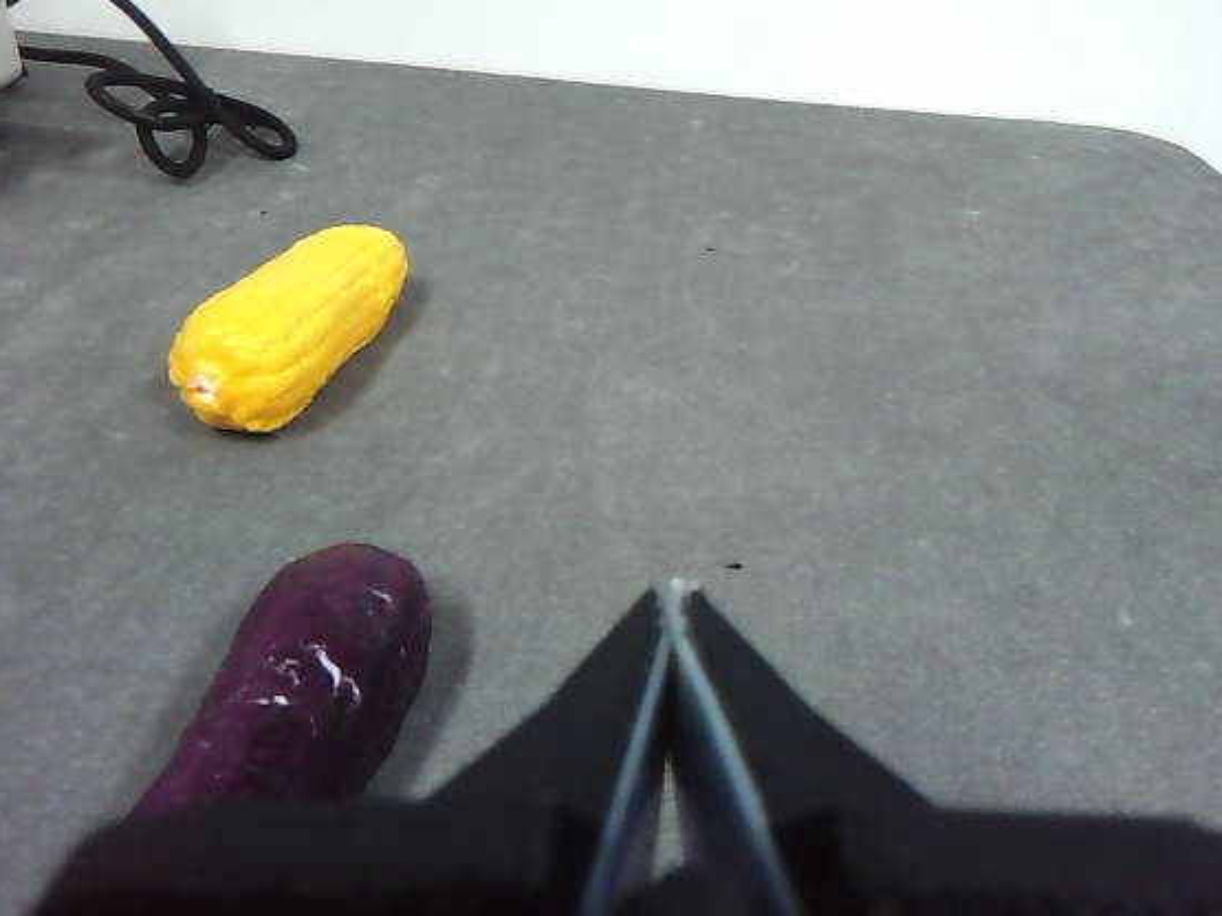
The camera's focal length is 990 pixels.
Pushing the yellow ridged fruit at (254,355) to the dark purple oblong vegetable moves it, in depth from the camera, closer
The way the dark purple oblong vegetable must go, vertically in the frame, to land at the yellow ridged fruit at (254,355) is up.
